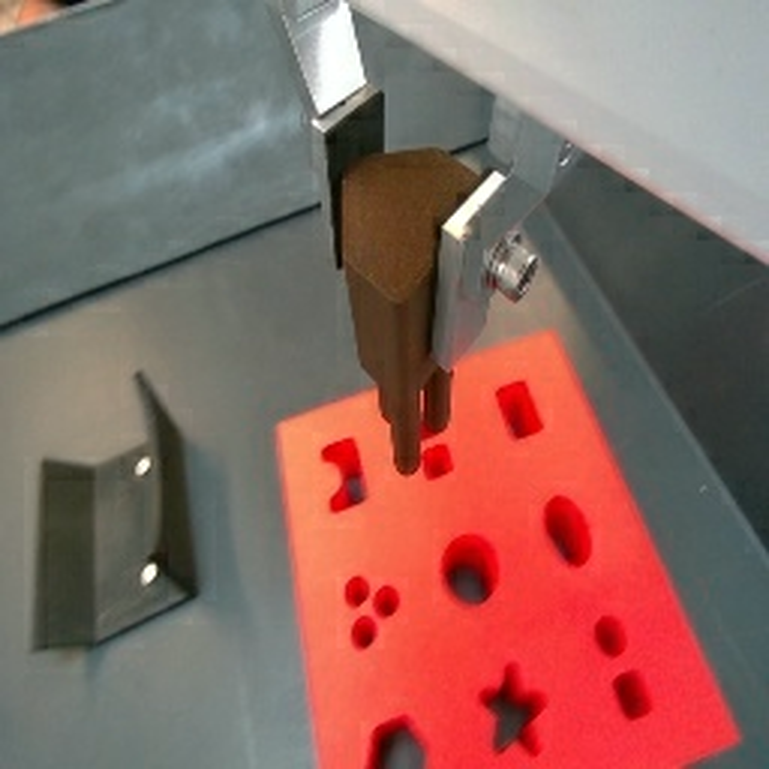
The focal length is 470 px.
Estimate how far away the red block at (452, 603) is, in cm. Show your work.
Physical size ≈ 22.8 cm
Edge pixels: (304, 654), (648, 537)
Size in the image = √((648 - 304)² + (654 - 537)²) = 363 px
Depth = focal length · physical size / size in the image = 470 · 22.8 / 363 = 29.5 cm
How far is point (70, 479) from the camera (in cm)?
38.8
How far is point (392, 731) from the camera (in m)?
0.292
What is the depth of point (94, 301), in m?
0.504
